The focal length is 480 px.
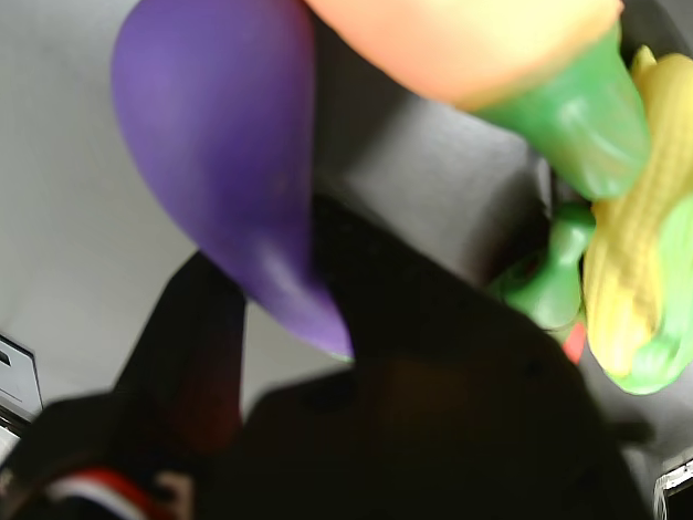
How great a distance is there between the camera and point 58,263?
172 mm

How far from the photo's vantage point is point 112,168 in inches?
5.29

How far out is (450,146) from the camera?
0.117 meters

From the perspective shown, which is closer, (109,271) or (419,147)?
(419,147)

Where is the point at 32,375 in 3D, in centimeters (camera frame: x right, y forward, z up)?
(-22.0, 26.4, -8.1)

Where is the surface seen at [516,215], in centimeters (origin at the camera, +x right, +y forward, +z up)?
(4.9, 13.0, 1.3)

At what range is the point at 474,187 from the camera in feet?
0.412

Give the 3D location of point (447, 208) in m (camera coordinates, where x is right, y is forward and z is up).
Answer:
(0.028, 0.131, 0.014)

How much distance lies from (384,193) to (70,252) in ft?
0.421

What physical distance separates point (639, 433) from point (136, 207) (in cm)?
31.5

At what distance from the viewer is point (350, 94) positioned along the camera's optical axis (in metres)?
0.110

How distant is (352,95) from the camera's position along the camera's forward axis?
11.0 centimetres

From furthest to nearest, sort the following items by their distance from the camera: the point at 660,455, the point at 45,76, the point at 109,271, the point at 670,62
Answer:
the point at 660,455
the point at 109,271
the point at 45,76
the point at 670,62

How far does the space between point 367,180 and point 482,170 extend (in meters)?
0.031

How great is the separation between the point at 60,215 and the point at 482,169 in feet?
0.481

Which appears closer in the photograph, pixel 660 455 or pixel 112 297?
pixel 112 297

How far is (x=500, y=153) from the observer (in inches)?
4.61

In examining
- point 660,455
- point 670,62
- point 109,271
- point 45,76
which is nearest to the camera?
point 670,62

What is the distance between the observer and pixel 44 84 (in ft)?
0.366

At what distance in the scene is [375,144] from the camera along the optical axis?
0.119m

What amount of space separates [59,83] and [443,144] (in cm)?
11.3

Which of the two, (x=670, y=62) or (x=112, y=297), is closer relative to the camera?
(x=670, y=62)

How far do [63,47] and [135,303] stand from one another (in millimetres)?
115
